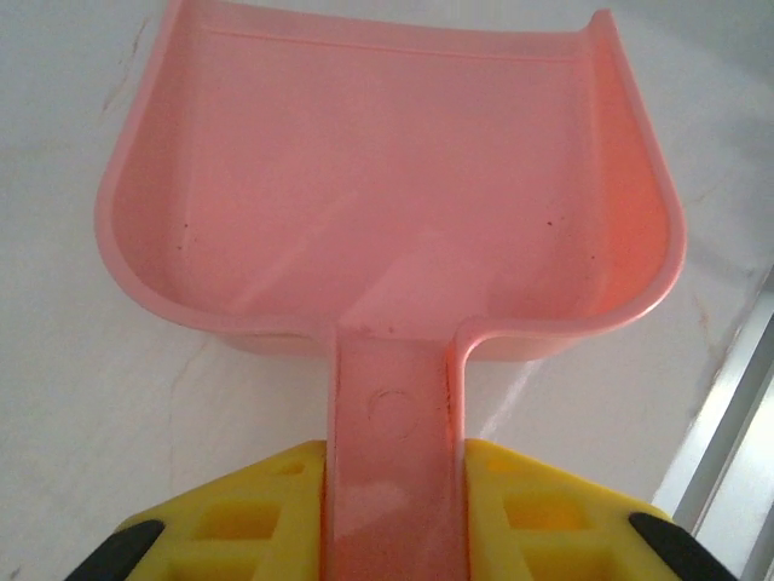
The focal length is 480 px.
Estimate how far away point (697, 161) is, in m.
0.18
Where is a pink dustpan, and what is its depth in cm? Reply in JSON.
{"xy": [393, 196], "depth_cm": 14.5}
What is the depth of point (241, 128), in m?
0.15
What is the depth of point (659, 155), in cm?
12.0
